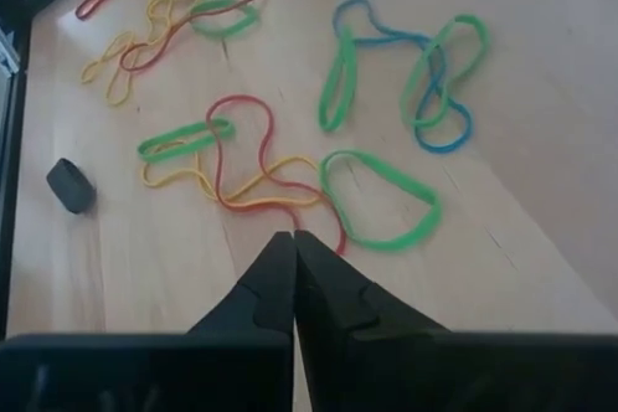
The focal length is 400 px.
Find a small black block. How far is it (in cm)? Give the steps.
Pixel: (73, 189)
Edges: (58, 197), (83, 176)
Size in the image = √((83 - 58)² + (197 - 176)²) = 33 px
Real size ≈ 2.4 cm
Distance from the camera = focal length · real size / size in the image = 400 · 2.4 / 33 = 29.1 cm
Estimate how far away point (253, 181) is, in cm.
24.9
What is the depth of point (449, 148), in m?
0.204
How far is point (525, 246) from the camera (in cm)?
17.1
